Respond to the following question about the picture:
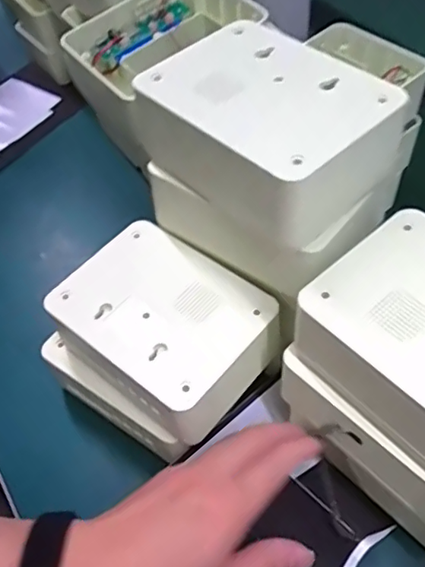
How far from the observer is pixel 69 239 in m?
0.669

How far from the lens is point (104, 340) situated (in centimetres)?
36.1

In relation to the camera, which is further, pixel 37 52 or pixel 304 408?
pixel 37 52

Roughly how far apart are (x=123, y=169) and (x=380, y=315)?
0.449 meters

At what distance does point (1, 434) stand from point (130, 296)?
1.653 ft

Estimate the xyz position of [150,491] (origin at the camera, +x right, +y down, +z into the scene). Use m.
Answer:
(-0.035, 0.120, 0.315)

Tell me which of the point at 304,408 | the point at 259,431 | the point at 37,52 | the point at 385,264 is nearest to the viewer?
the point at 385,264

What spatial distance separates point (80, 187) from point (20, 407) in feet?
1.100

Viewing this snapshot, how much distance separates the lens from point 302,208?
0.295 meters

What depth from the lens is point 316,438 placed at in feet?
1.178

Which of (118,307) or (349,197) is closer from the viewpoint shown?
(349,197)

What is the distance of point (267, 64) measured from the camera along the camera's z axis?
1.118 feet

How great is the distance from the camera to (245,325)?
35.9 centimetres

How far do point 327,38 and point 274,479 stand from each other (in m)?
0.388

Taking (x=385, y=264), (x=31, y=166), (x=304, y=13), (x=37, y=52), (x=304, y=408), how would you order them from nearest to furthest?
(x=385, y=264), (x=304, y=408), (x=304, y=13), (x=31, y=166), (x=37, y=52)

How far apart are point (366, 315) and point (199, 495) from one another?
13.6 centimetres

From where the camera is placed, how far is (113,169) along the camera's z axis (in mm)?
658

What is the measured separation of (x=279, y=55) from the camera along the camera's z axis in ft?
1.127

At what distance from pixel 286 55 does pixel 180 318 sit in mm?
180

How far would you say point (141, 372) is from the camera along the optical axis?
34.5cm

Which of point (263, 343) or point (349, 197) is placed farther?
point (263, 343)

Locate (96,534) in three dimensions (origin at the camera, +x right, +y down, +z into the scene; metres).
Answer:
(-0.063, 0.135, 0.294)

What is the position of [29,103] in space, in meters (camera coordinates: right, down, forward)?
(-0.238, -0.233, 0.722)
